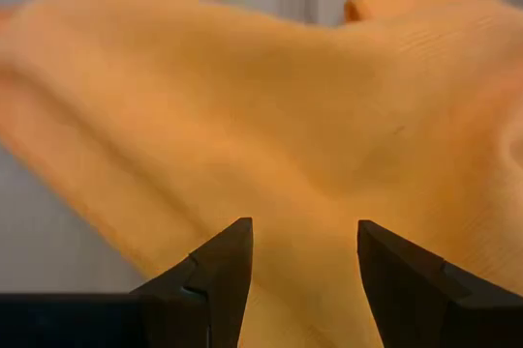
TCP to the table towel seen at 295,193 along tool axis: 0.017 m
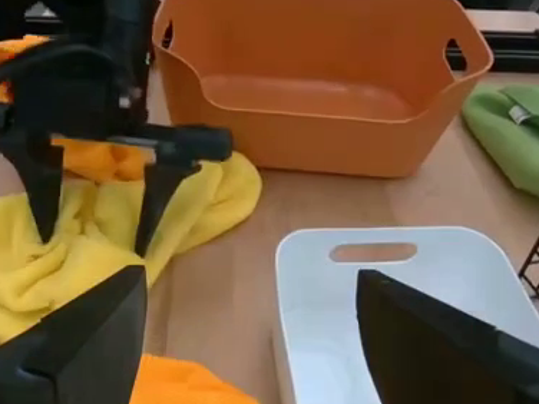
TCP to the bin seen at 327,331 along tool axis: 0.171 m
